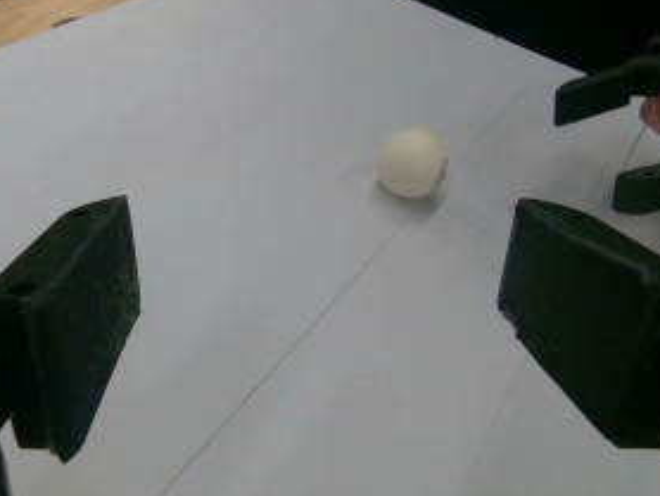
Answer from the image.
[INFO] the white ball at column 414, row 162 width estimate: 3.7 cm
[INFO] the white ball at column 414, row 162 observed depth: 28.8 cm
